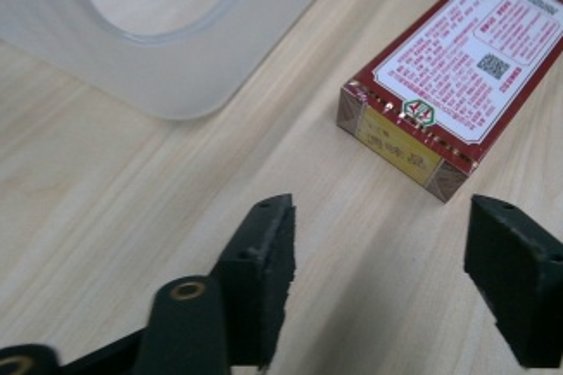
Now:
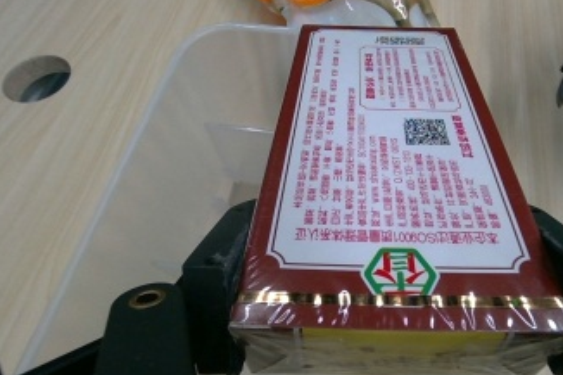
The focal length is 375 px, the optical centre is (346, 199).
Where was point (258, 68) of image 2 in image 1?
out of view
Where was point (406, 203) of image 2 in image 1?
moved
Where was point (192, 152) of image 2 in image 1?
out of view
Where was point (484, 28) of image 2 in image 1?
out of view
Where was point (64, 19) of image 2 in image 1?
out of view
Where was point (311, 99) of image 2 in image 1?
moved
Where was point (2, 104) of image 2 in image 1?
out of view
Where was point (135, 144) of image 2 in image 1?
out of view
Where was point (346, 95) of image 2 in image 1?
moved
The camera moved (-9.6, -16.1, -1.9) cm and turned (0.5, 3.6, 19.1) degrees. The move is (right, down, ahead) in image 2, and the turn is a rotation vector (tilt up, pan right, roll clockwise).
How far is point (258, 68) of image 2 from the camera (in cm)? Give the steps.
Match in image 1: out of view, so can't triangulate
Estimated depth ~ 20.7 cm
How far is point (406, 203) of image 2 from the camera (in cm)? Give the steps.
Match in image 1: it moved, so can't triangulate
Estimated depth ~ 7.2 cm
